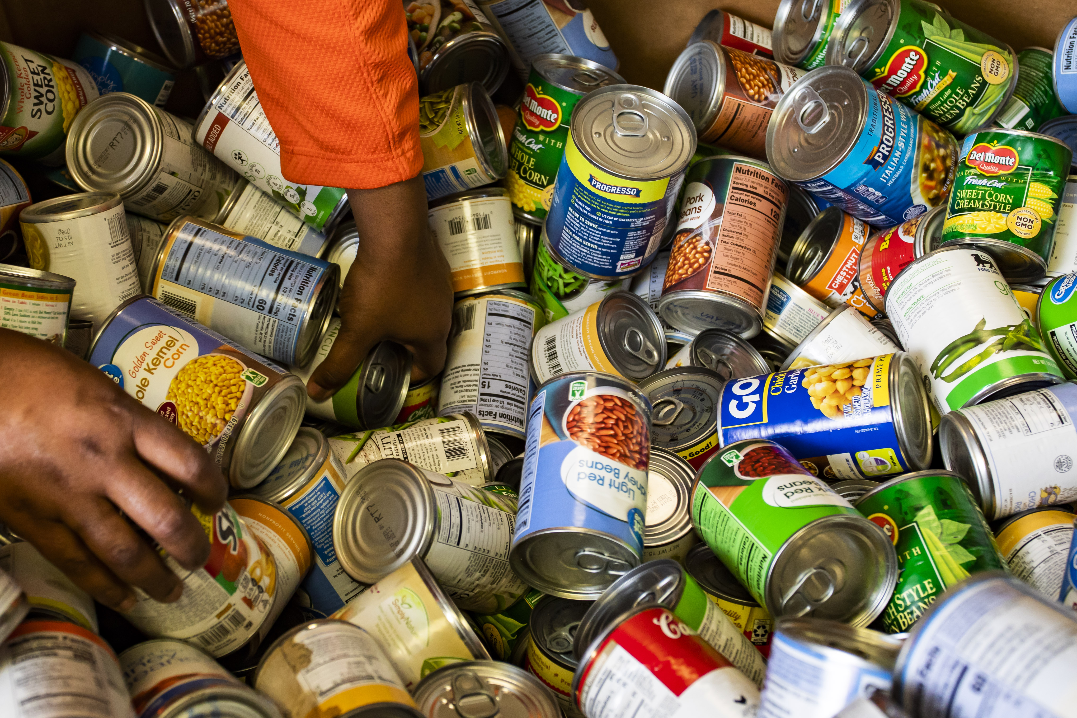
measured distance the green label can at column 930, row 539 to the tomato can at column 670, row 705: 16.6 cm
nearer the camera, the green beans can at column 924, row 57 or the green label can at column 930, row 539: the green label can
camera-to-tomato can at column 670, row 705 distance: 49.0 cm
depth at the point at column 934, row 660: 40.6 cm
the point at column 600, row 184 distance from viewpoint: 68.4 cm
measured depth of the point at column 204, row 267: 67.4 cm
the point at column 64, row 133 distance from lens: 75.7 cm
